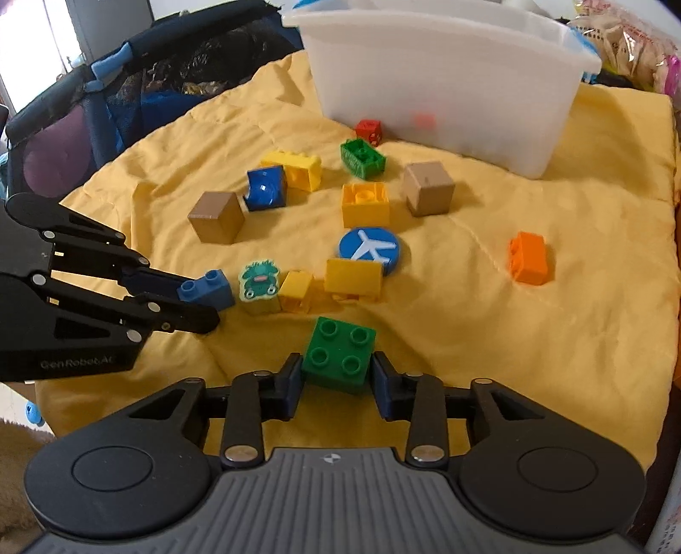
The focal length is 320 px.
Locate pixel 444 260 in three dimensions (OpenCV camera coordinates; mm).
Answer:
(69, -19, 199)

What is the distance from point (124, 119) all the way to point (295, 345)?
546 millimetres

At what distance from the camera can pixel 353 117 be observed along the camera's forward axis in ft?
0.95

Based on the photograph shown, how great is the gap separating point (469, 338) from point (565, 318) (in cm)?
7.0

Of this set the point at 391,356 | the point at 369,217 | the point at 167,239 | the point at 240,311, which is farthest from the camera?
the point at 167,239

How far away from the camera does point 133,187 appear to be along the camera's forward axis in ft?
0.89

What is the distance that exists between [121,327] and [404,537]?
0.14 m

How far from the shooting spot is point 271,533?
0.04 meters

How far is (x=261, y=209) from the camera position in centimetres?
24.4

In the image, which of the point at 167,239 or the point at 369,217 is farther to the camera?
the point at 167,239

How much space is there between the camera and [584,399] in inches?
5.28

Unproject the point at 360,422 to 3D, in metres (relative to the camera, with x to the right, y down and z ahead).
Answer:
(0.010, 0.066, 0.148)

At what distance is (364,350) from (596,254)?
20.0cm

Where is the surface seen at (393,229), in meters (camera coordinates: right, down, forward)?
(0.038, -0.042, 0.219)

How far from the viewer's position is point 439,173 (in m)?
0.21

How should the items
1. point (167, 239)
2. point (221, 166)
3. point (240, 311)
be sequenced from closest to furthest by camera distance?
1. point (240, 311)
2. point (167, 239)
3. point (221, 166)

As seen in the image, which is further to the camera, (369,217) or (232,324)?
(369,217)

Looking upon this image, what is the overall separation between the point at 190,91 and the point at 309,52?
785mm

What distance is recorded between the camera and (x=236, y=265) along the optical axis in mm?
215

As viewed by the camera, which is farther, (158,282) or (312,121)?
(312,121)

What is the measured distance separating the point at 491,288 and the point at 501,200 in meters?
0.09

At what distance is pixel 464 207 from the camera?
224mm

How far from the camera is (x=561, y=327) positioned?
0.16 metres
